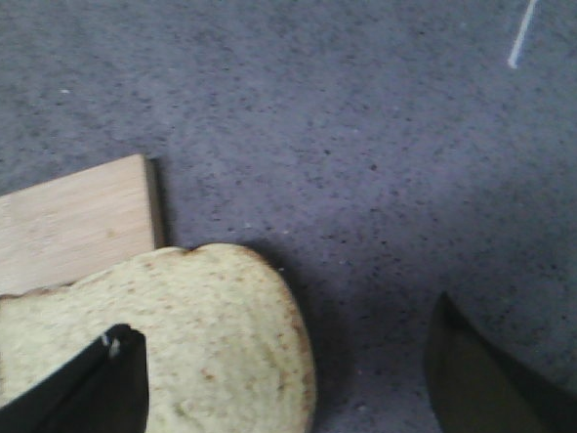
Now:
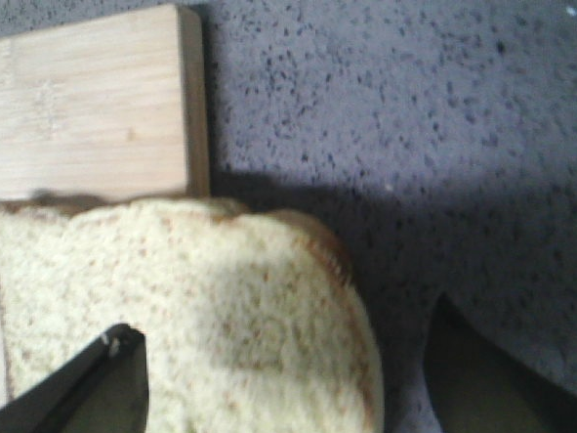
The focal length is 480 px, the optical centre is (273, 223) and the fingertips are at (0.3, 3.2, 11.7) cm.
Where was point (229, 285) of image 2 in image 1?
[197, 292]
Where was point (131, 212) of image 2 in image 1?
[121, 266]
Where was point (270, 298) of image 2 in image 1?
[227, 290]
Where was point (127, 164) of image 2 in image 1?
[107, 252]
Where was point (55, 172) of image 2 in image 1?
[45, 274]
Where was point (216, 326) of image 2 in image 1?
[191, 322]
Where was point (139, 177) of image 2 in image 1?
[117, 258]
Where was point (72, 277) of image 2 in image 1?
[72, 328]
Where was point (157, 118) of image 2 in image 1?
[130, 218]
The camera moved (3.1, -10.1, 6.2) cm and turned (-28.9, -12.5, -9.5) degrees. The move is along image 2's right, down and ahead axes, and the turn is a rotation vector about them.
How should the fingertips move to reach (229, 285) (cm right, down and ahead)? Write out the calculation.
In image 1: (197, 292)
Lens distortion: small
Without the rotation = (197, 292) rotated by (28.9, 12.5, 9.5) degrees = (313, 37)
Shift in y = 37 - 285 = -248 px
Pixels from centre = 37 - 223 = -186 px
Depth = (focal length * move down - pixels from centre * move ahead) / shift = (480 * (-10.1) - (-186) * 6.2) / (-248) = (-4848 - (-1153.2)) / (-248) = -3694.8 / (-248) = 14.9 cm
Right of the camera = (x - centre x) * depth / focal length = (229 - 273) * 14.9 / 480 = -1.4 cm
Down from the camera = (y - centre y) * depth / focal length = (285 - 223) * 14.9 / 480 = 1.9 cm
From the fingertips = (right, down, depth) - fingertips = (-1.4, 1.9, 14.9) - (0.3, 3.2, 11.7) = (-1.7, -1.3, 3.2) cm
Between the fingers? no
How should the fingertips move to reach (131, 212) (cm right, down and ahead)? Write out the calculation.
In image 1: (121, 266)
Lens distortion: small
Without the rotation = (121, 266) rotated by (28.9, 12.5, 9.5) degrees = (239, -4)
Shift in y = -4 - 212 = -216 px
Pixels from centre = -4 - 223 = -227 px
Depth = (focal length * move down - pixels from centre * move ahead) / shift = (480 * (-10.1) - (-227) * 6.2) / (-216) = (-4848 - (-1407.4)) / (-216) = -3440.6 / (-216) = 15.9 cm
Right of the camera = (x - centre x) * depth / focal length = (131 - 273) * 15.9 / 480 = -4.7 cm
Down from the camera = (y - centre y) * depth / focal length = (212 - 223) * 15.9 / 480 = -0.4 cm
From the fingertips = (right, down, depth) - fingertips = (-4.7, -0.4, 15.9) - (0.3, 3.2, 11.7) = (-5.0, -3.6, 4.2) cm
Between the fingers? no
